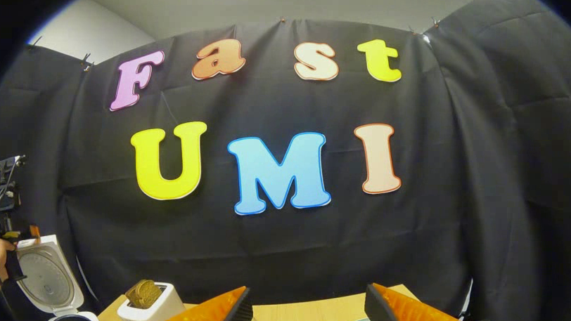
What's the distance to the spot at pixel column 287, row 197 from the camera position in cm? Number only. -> 81.6
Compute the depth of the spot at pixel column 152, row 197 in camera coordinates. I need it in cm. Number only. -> 79.6
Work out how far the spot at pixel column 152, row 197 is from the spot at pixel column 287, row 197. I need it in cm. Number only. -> 55.1
